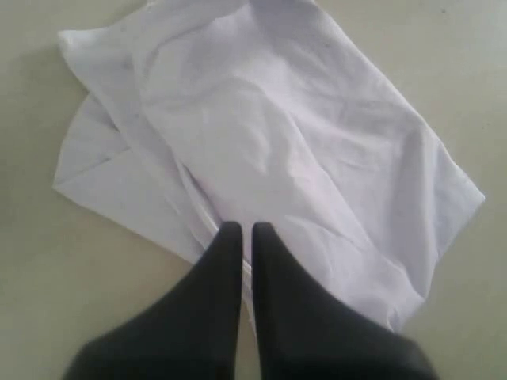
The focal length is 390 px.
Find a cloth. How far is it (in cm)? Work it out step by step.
Pixel: (242, 111)
Opposite edges: (79, 31), (440, 255)
Apparent size = √((440 - 79)² + (255 - 31)²) = 425 px
Physical size ≈ 35.4 cm
Distance from the camera = focal length · physical size / apparent size = 390 · 35.4 / 425 = 32.5 cm
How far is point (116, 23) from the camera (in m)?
0.34
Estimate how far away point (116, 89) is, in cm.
32.5
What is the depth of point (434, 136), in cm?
34.6
